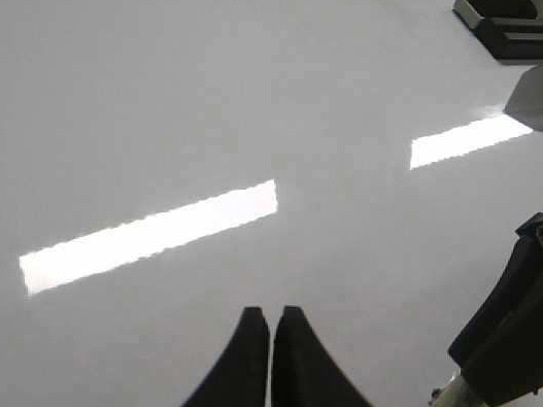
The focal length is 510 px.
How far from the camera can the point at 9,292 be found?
0.925 feet

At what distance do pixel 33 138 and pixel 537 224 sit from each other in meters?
0.318

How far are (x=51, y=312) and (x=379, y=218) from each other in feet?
0.791

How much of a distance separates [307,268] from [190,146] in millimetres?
129

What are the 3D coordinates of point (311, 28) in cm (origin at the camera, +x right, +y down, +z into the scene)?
(4.2, -18.4, 53.4)

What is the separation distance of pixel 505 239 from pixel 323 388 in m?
0.396

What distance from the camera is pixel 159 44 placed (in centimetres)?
45.2

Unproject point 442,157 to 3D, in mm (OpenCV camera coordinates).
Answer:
(157, -43, 467)

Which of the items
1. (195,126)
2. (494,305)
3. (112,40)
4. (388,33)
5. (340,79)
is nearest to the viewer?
(494,305)

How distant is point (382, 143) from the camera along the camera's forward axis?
0.455 metres

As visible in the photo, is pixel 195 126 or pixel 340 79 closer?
pixel 195 126

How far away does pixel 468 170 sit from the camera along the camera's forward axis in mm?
467

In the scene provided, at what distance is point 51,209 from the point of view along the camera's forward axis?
321 millimetres

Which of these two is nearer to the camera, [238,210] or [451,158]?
[238,210]

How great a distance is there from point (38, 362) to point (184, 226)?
0.118m

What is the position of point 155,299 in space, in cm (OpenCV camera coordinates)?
(-6.9, 5.7, 30.3)

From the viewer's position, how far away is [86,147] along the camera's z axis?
360 mm

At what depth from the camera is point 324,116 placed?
17.90 inches

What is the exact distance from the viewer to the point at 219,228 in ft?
1.139

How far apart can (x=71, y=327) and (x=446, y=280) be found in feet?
0.858

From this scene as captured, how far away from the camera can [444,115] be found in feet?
1.653

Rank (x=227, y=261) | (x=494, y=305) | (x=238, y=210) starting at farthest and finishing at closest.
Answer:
(x=238, y=210) → (x=227, y=261) → (x=494, y=305)

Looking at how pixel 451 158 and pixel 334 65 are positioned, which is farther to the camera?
pixel 334 65
